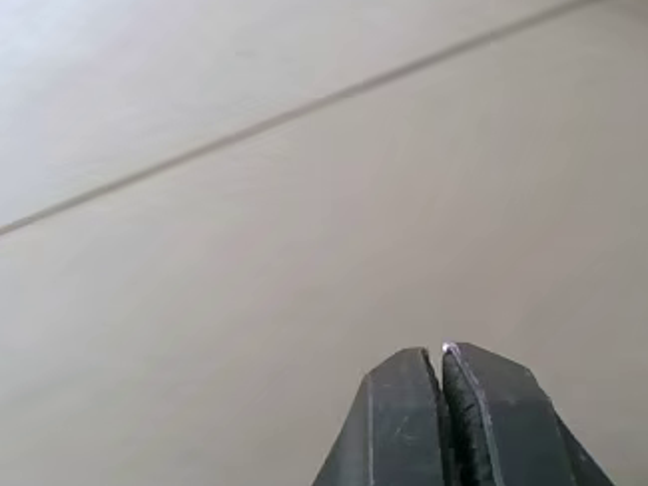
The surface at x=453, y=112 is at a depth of 16.6 cm.
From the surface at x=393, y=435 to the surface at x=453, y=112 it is 10.8 cm.
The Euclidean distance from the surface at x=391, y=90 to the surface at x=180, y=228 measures 5.7 cm.
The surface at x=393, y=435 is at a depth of 7.0 cm.
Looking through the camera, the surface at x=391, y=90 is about 17.4 cm away.
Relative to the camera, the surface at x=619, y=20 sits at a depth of 17.8 cm.
